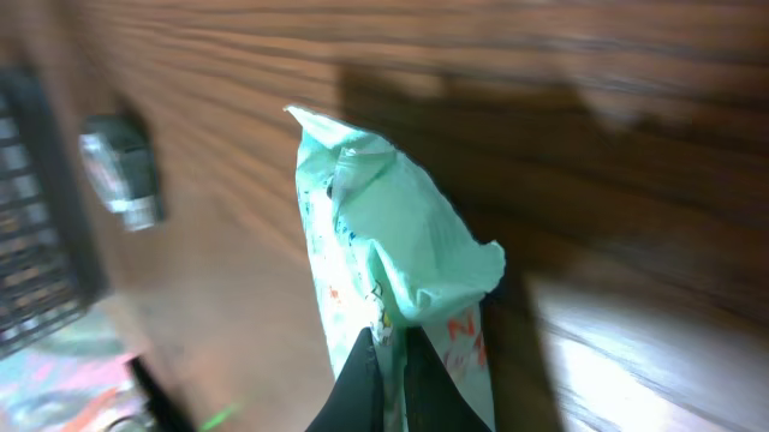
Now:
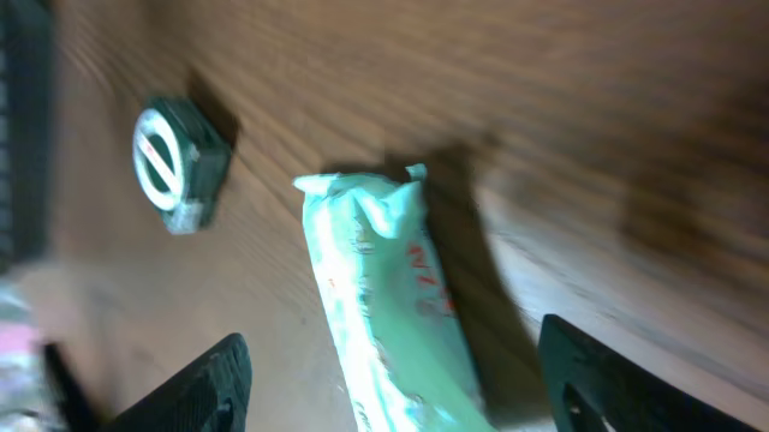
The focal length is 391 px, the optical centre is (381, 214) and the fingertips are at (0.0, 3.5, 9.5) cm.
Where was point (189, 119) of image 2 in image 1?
[110, 130]
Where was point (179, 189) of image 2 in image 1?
[121, 190]
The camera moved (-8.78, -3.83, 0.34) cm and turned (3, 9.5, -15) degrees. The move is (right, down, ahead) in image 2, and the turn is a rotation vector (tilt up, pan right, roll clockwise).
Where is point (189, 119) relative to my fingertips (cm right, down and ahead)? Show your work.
Same point in image 1: (110, 130)
Lens distortion: small
Without the rotation = (110, 130) rotated by (-3, -9.5, 15) degrees = (41, 57)
Shift in x = 41 - 189 = -148 px
Pixels from centre = 41 - 381 = -340 px
Depth = (focal length × move right - pixels from centre × move ahead) / shift = (391 × (-8.78) - (-340) × 0.34) / (-148) = (-3432.98 - (-115.6)) / (-148) = -3317.38 / (-148) = 22.4 cm
Right of the camera = (x - centre x) × depth / focal length = (189 - 381) × 22.4 / 391 = -11.0 cm
Down from the camera = (y - centre y) × depth / focal length = (119 - 214) × 22.4 / 391 = -5.4 cm
Offset = (right, down, depth) - fingertips = (-11.0, -5.4, 22.4) - (0.0, 3.5, 9.5) = (-11.0, -8.9, 12.9) cm
Between the fingers? no
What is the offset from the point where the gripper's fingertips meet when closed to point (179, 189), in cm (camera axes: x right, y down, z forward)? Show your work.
Same point in image 1: (121, 190)
Lens distortion: small
Without the rotation = (121, 190) rotated by (-3, -9.5, 15) degrees = (33, 124)
Shift in x = 33 - 179 = -146 px
Pixels from centre = 33 - 381 = -348 px
Depth = (focal length × move right - pixels from centre × move ahead) / shift = (391 × (-8.78) - (-348) × 0.34) / (-146) = (-3432.98 - (-118.32)) / (-146) = -3314.66 / (-146) = 22.7 cm
Right of the camera = (x - centre x) × depth / focal length = (179 - 381) × 22.7 / 391 = -11.7 cm
Down from the camera = (y - centre y) × depth / focal length = (189 - 214) × 22.7 / 391 = -1.5 cm
Offset = (right, down, depth) - fingertips = (-11.7, -1.5, 22.7) - (0.0, 3.5, 9.5) = (-11.7, -5.0, 13.2) cm
Between the fingers? no
